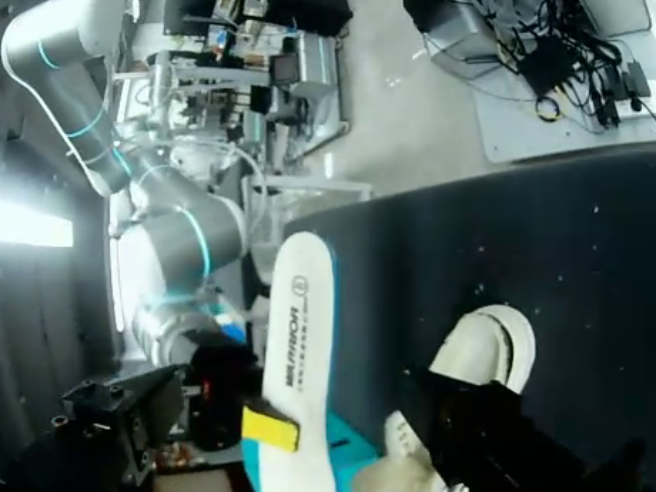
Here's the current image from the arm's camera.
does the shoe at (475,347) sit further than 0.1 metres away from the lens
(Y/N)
Y

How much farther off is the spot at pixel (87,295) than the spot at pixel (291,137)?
1.48 metres

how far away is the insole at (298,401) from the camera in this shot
0.17 metres

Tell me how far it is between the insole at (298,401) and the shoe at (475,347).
0.17 metres

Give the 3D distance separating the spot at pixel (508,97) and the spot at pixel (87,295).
5.81 metres

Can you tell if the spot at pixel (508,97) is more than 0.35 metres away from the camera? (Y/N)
Y

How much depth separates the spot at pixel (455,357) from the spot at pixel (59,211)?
2.83 metres

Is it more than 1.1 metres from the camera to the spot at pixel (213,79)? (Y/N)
Y

